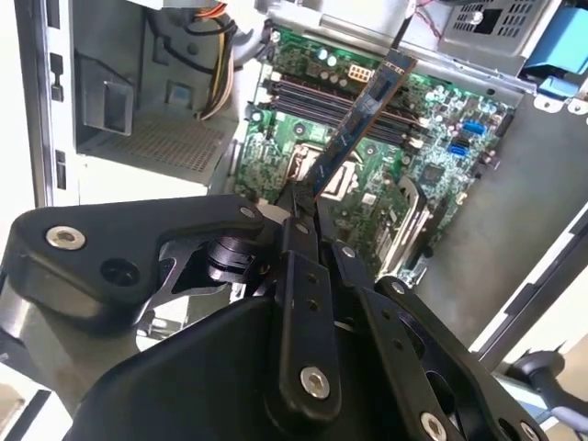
- I'd like the distance from the camera to the spot at pixel 155,209. Reply in plain English.
- 8.9cm, roughly.
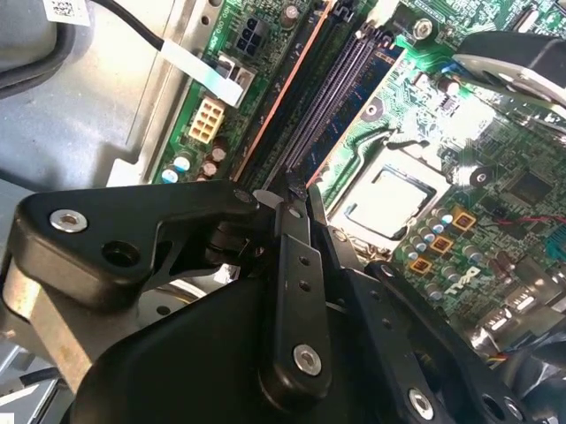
- I'd like the distance from the camera to the spot at pixel 245,123. Reply in plain English.
- 16.5cm, roughly.
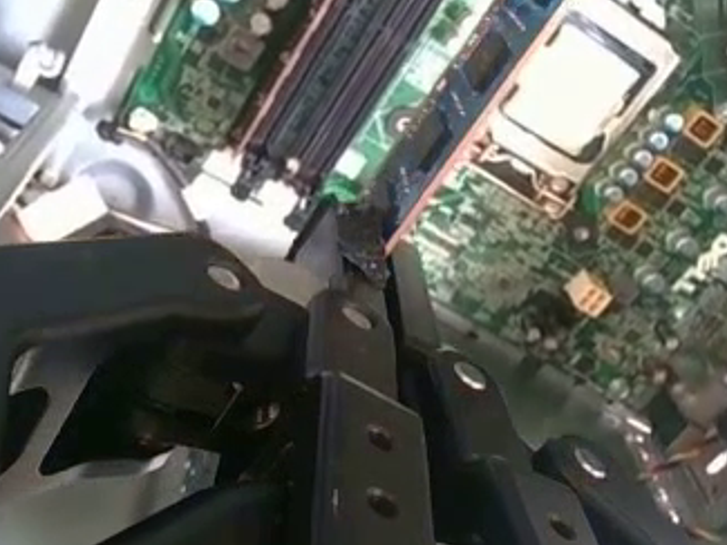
- I'd like the distance from the camera to the spot at pixel 699,501. Reply in plain English.
- 31.0cm, roughly.
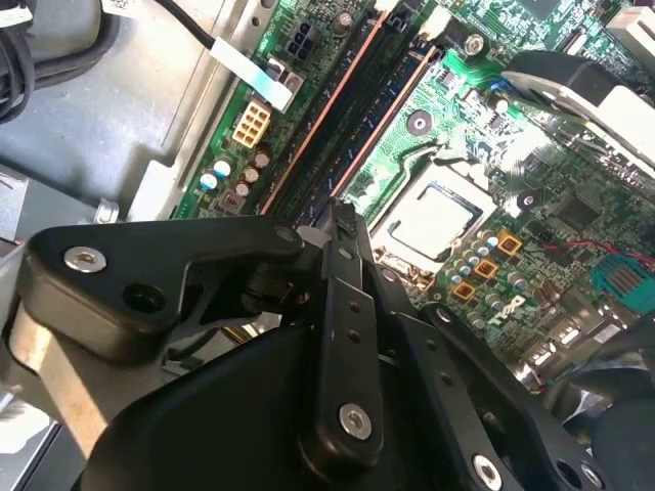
- I'd like the distance from the camera to the spot at pixel 259,295. Reply in plain English.
- 10.8cm, roughly.
